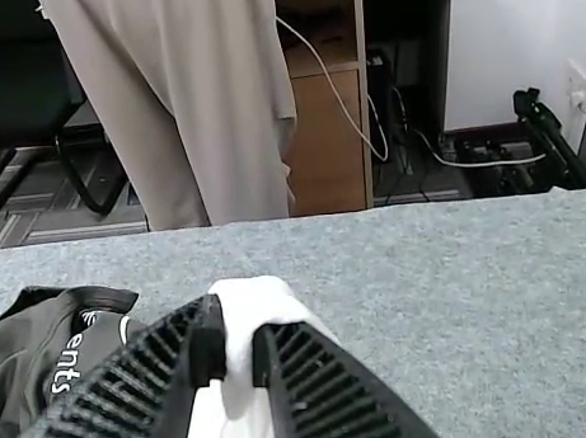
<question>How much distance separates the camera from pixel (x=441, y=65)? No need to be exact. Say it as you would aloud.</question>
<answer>One hundred seventy-five centimetres</answer>
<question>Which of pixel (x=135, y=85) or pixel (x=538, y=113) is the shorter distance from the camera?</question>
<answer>Pixel (x=135, y=85)</answer>
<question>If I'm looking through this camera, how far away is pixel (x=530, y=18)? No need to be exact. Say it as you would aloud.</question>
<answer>One hundred sixty-three centimetres</answer>
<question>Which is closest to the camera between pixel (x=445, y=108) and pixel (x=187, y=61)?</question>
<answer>Pixel (x=187, y=61)</answer>
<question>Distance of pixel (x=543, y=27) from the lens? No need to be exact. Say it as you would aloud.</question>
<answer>One hundred sixty-four centimetres</answer>
